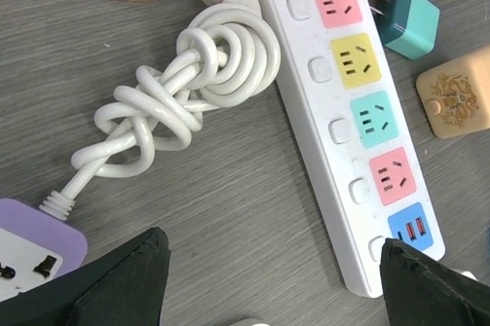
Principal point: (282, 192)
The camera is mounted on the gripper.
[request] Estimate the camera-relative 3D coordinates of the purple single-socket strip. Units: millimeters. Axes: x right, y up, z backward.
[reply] (-123, -34, -193)
